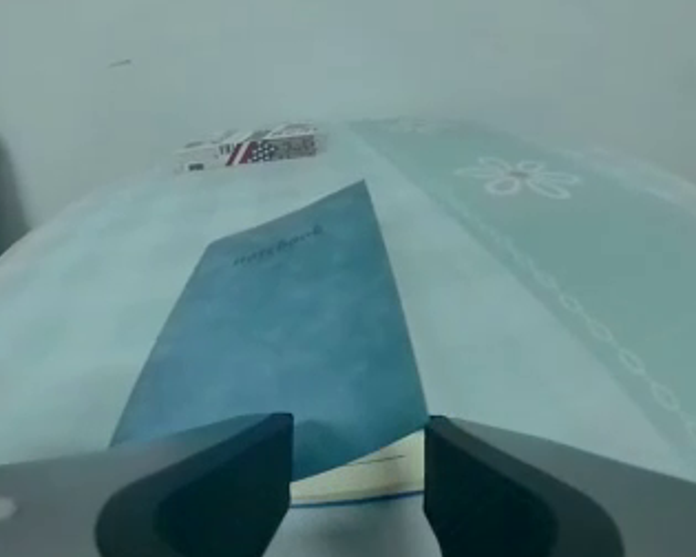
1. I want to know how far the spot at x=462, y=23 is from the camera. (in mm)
682 mm
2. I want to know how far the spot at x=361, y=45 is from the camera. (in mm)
714 mm
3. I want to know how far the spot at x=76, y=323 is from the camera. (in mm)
227 mm
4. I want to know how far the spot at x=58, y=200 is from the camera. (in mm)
886 mm
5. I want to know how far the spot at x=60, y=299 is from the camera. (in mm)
256 mm
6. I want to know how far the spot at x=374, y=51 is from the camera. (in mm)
725 mm
